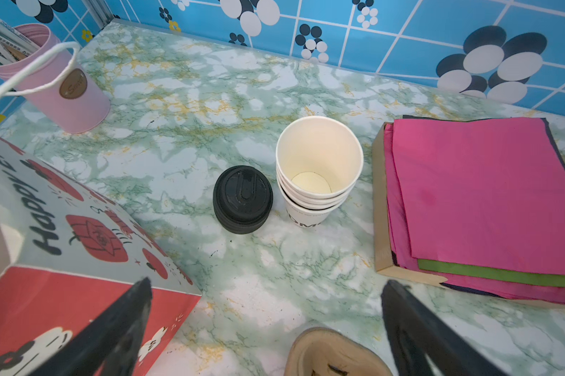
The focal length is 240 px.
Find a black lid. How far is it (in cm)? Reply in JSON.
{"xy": [242, 192], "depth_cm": 33.8}
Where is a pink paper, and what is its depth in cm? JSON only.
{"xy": [495, 208], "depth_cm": 31.2}
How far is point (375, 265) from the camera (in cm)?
33.3
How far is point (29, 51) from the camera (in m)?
0.403
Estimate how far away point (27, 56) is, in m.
0.398
